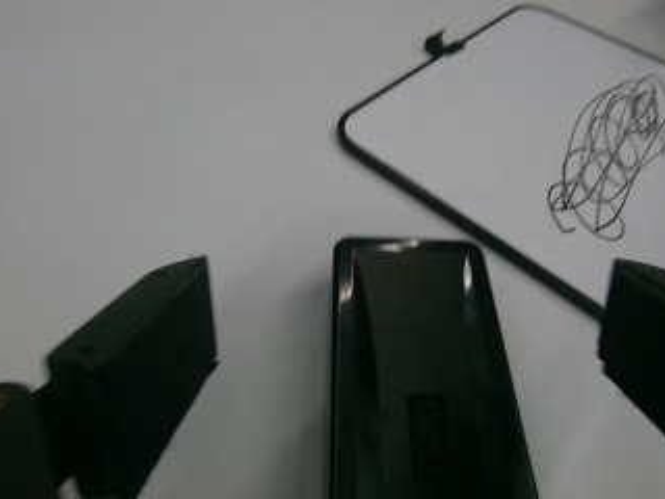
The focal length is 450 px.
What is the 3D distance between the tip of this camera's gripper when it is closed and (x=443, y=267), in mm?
35

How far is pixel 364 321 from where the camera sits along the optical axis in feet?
0.431

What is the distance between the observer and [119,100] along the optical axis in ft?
0.751

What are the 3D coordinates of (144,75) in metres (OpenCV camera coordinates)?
(-0.097, -0.090, 0.242)

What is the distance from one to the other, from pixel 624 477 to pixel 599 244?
90 millimetres

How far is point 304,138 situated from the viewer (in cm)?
21.8

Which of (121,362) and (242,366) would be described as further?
(242,366)

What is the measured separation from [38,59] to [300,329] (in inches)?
8.25

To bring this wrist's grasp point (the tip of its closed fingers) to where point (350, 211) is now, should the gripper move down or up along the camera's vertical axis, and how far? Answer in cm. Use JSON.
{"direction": "up", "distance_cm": 2.4}

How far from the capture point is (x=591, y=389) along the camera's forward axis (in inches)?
5.77

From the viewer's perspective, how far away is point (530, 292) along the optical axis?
0.168 metres

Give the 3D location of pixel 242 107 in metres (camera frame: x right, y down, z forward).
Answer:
(-0.045, -0.072, 0.231)

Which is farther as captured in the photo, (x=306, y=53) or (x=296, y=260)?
(x=306, y=53)

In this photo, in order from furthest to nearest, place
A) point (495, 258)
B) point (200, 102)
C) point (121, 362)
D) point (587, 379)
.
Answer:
1. point (200, 102)
2. point (495, 258)
3. point (587, 379)
4. point (121, 362)

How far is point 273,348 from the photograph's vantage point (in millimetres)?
154

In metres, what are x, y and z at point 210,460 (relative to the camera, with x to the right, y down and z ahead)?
(-0.035, 0.061, 0.134)

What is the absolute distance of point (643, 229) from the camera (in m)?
0.185

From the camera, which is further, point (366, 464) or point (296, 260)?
point (296, 260)

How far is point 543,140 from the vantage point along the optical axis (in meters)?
0.220

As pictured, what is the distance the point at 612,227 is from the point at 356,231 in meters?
0.111

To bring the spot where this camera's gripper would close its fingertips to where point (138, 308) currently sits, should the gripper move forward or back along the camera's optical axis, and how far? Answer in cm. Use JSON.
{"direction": "back", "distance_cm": 3.6}

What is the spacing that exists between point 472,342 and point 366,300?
0.033m

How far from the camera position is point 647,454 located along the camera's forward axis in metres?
0.134

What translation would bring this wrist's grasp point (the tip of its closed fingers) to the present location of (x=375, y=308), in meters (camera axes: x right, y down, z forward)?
(-0.006, 0.010, 0.021)

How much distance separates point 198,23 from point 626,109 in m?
0.253

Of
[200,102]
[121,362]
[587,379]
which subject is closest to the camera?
[121,362]

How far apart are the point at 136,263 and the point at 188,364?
0.101m
